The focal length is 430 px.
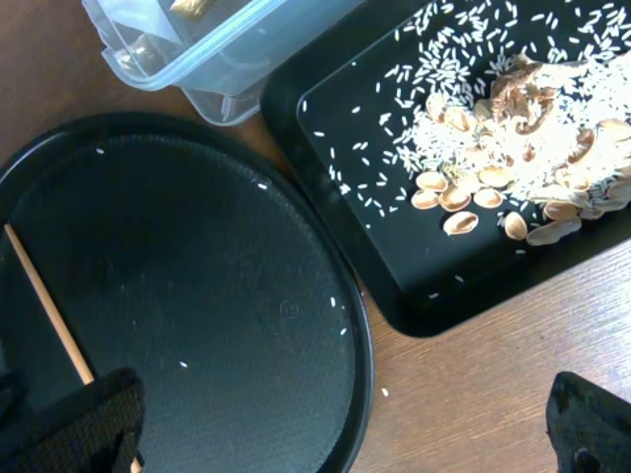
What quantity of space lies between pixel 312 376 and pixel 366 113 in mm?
196

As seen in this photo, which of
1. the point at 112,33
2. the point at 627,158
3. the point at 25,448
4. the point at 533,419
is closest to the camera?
the point at 25,448

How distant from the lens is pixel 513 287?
0.260 metres

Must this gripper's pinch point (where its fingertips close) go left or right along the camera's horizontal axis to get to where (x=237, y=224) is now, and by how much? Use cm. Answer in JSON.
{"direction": "left", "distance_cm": 6.3}

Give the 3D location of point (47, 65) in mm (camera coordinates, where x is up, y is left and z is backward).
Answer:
(136, 212, -350)

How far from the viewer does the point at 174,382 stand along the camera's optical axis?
361mm

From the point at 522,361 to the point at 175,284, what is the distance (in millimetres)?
264

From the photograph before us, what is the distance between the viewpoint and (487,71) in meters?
0.258

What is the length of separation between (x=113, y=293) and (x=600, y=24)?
15.55 inches

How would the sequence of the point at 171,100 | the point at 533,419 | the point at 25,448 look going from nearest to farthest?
the point at 25,448 < the point at 533,419 < the point at 171,100

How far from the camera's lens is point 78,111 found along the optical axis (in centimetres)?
34.9

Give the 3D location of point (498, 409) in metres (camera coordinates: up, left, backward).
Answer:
(-0.123, -0.130, -0.293)

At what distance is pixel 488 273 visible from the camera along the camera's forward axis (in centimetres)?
27.6

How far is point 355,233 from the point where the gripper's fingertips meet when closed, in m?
0.205

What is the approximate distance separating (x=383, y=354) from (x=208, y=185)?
17.9 centimetres

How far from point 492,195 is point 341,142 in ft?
0.346

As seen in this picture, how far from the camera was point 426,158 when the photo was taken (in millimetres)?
275

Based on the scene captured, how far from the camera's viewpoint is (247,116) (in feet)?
0.996

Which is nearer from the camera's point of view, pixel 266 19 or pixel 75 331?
pixel 266 19

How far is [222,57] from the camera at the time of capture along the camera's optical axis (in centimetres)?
23.3

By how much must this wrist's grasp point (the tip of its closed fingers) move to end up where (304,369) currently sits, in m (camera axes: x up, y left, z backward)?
(-0.067, 0.014, -0.230)

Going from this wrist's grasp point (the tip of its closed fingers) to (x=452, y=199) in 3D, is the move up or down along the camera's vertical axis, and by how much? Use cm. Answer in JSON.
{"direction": "up", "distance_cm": 5.9}

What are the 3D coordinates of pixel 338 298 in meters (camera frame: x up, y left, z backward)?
(-0.045, -0.017, -0.308)

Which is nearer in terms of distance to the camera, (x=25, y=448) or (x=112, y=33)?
(x=25, y=448)

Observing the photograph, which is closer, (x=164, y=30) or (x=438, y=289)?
(x=164, y=30)

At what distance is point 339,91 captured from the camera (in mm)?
285

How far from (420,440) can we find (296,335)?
121 mm
